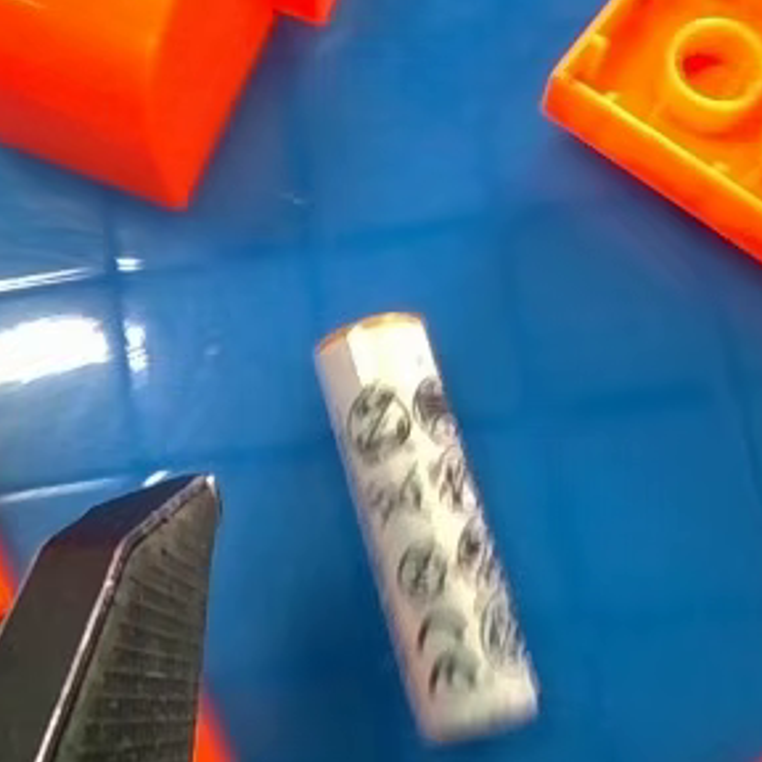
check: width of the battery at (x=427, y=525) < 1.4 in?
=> Yes
